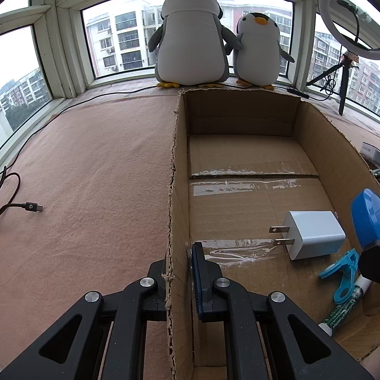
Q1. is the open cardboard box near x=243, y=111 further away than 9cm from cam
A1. yep

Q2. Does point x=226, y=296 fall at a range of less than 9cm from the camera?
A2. yep

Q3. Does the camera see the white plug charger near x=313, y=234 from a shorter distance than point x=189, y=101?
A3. yep

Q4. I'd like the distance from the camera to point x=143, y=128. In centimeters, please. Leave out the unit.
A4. 25

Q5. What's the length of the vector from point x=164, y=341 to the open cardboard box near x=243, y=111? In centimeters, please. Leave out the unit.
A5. 25

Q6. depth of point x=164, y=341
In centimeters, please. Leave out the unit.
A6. 9

